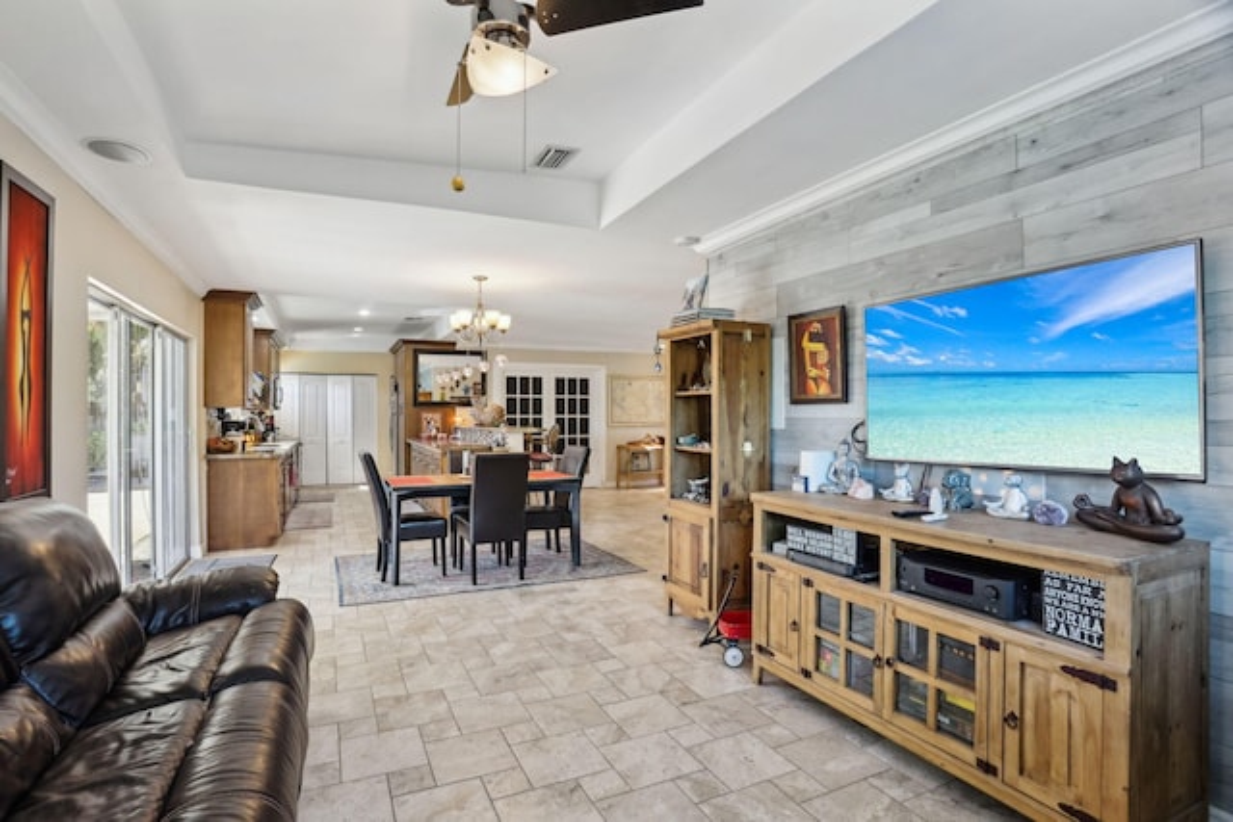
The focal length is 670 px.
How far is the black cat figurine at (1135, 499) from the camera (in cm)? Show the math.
Edge pixels: (1074, 515), (1181, 515)
Real span ≈ 31.4 cm
Span in the image = 1181 − 1074 = 107 px
Distance = focal length × real span / span in the image = 670 × 31.4 / 107 = 196.6 cm
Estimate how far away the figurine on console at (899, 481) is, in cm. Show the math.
Edge pixels: (897, 463), (898, 501)
Real span ≈ 16.4 cm
Span in the image = √((898 − 897)² + (501 − 463)²) = 38 px
Distance = focal length × real span / span in the image = 670 × 16.4 / 38 = 289.2 cm
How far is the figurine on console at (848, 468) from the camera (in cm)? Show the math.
Edge pixels: (843, 438), (867, 499)
Real span ≈ 31.1 cm
Span in the image = √((867 − 843)² + (499 − 438)²) = 66 px
Distance = focal length × real span / span in the image = 670 × 31.1 / 66 = 315.7 cm
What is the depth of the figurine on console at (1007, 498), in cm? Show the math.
Edge pixels: (1007, 472), (1007, 518)
Real span ≈ 16.6 cm
Span in the image = 518 − 472 = 46 px
Distance = focal length × real span / span in the image = 670 × 16.6 / 46 = 241.8 cm
